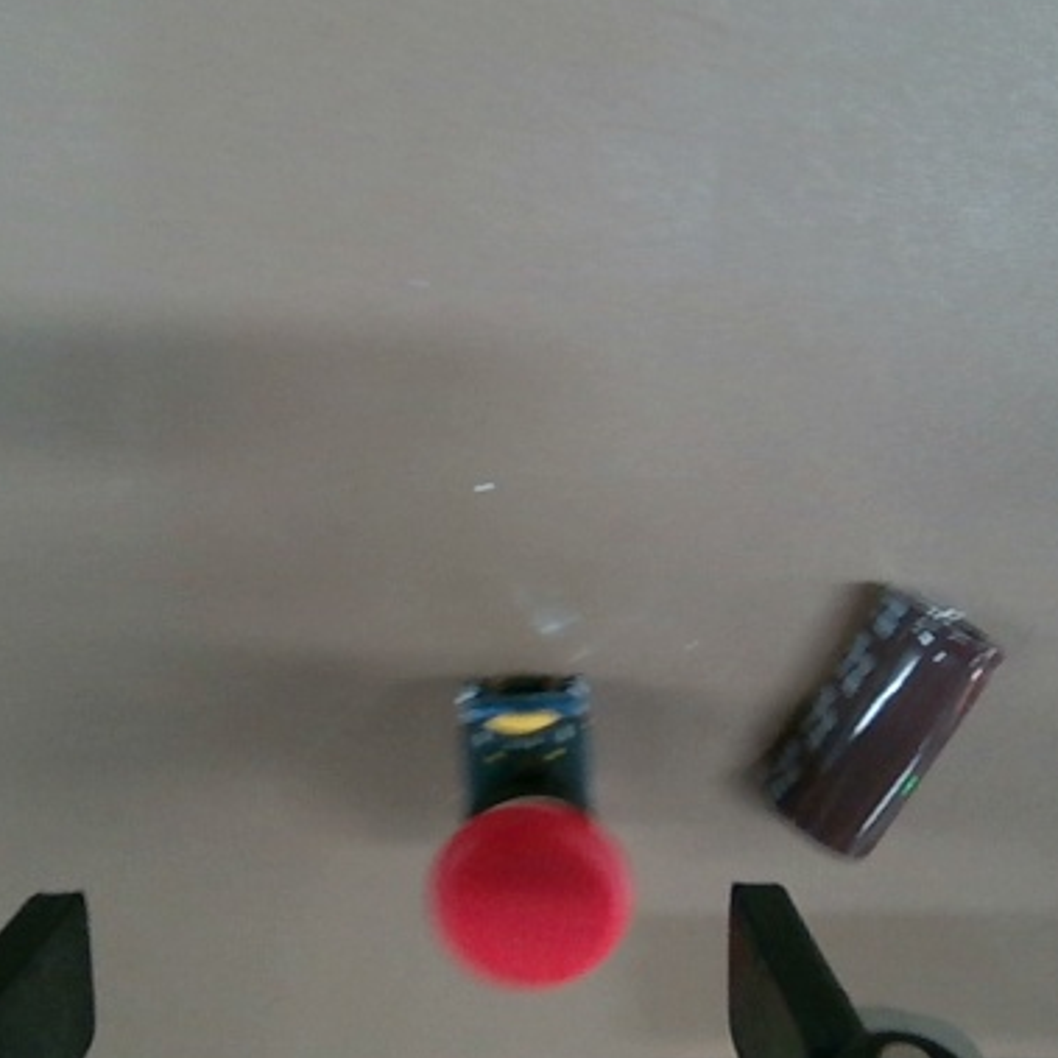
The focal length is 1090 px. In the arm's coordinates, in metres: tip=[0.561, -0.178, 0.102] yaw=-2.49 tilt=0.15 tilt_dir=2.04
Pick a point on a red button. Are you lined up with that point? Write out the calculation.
Red button: at (531, 875)
Spot straight below the gripper: (453, 649)
Error right in the picture: about 0.018 m
Error up in the picture: about -0.018 m
Picture right, in the arm's axes = (cos(yaw), sin(yaw)) = (cos(-2.49), sin(-2.49)) = (-0.795, -0.606)
Picture up, in the arm's axes = (-sin(yaw), cos(yaw)) = (0.606, -0.795)
Move = error right * picture right + error up * picture up = 0.018 * (-0.795, -0.606) + (-0.018) * (0.606, -0.795) = (-0.025, 0.003) m
Goal = tip + move = (0.561, -0.178) + (-0.025, 0.003) = (0.536, -0.175) m
Length of the move = sqrt((-0.025)^2 + 0.003^2) = 0.025 m
Lined up (within 0.02 m)? 0.025 >= 0.02, so no
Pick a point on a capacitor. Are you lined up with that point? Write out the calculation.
Capacitor: at (877, 721)
Spot straight below the gripper: (453, 649)
Error right in the picture: about 0.099 m
Error up in the picture: about -0.012 m
Picture right, in the arm's axes = (cos(yaw), sin(yaw)) = (cos(-2.49), sin(-2.49)) = (-0.795, -0.606)
Picture up, in the arm's axes = (-sin(yaw), cos(yaw)) = (0.606, -0.795)
Move = error right * picture right + error up * picture up = 0.099 * (-0.795, -0.606) + (-0.012) * (0.606, -0.795) = (-0.086, -0.050) m
Goal = tip + move = (0.561, -0.178) + (-0.086, -0.050) = (0.475, -0.228) m
Length of the move = sqrt((-0.086)^2 + (-0.050)^2) = 0.099 m
Lined up (within 0.02 m)? 0.099 >= 0.02, so no
